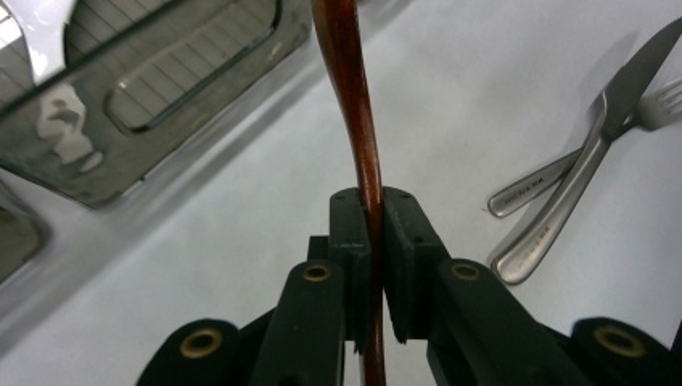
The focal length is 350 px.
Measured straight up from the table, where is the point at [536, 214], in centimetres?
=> It's 0.0 cm up.
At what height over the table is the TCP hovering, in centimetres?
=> The tips are 6.2 cm up.
